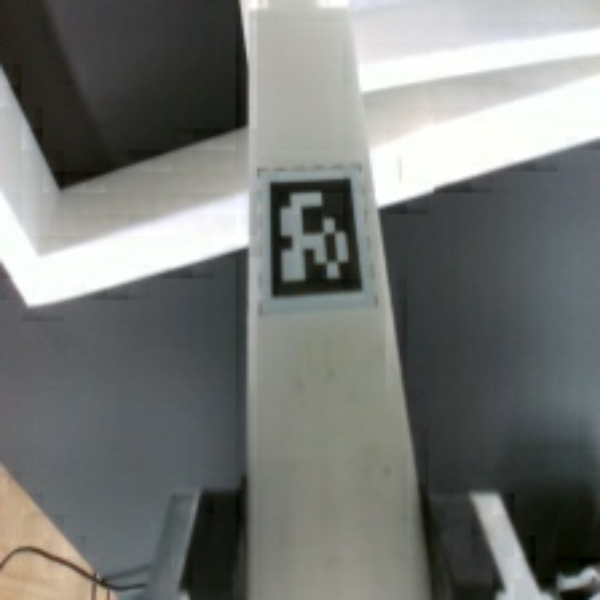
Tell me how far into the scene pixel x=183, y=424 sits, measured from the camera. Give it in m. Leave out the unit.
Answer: 0.350
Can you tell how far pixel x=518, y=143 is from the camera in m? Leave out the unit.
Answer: 0.198
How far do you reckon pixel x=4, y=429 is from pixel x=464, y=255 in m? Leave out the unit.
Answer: 0.367
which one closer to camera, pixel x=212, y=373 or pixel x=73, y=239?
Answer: pixel x=73, y=239
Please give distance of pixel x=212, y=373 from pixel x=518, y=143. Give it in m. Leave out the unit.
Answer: 0.221
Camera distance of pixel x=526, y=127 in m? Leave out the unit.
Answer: 0.194
